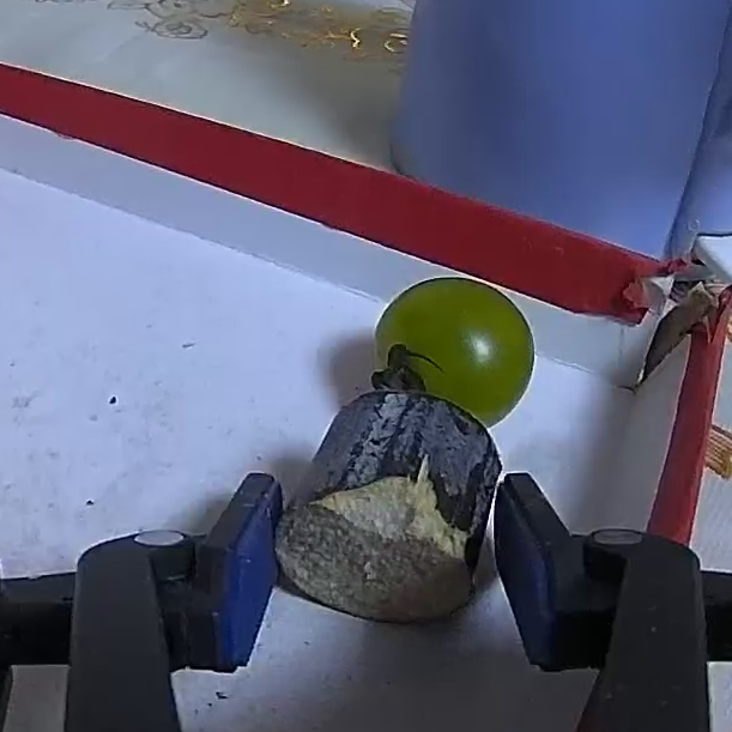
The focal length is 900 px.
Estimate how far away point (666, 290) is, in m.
0.210
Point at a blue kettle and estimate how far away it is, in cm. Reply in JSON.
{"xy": [635, 23], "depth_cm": 23.9}
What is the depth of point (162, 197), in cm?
25.1
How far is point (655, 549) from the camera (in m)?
0.093
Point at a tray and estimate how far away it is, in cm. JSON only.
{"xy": [89, 309], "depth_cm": 22.0}
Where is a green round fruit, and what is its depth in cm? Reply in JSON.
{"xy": [455, 336], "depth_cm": 18.5}
